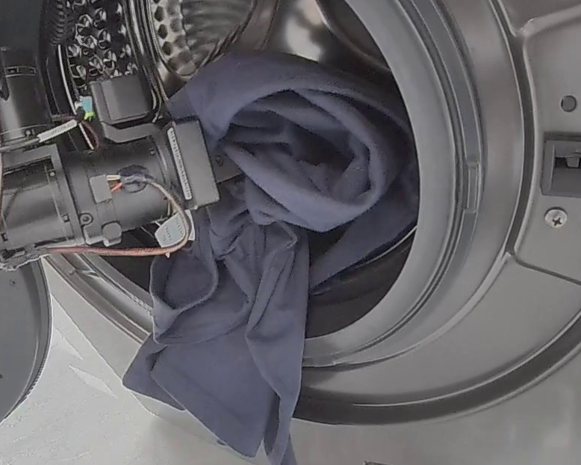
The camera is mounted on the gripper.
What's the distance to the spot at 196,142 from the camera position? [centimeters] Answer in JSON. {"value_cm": 20.8}
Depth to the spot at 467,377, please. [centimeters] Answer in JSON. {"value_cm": 21.2}
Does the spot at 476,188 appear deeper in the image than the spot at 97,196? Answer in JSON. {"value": false}
